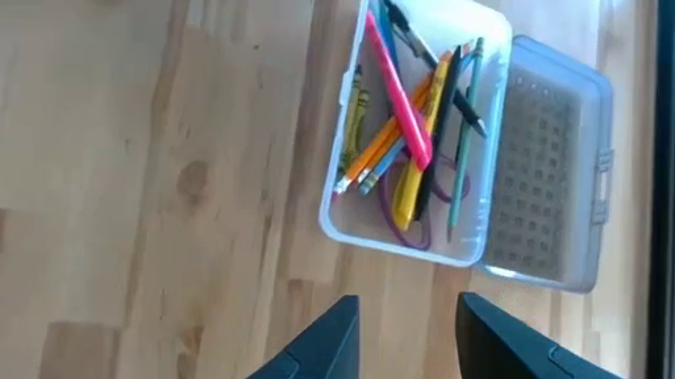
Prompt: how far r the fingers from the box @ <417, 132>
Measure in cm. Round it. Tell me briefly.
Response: About 24 centimetres.

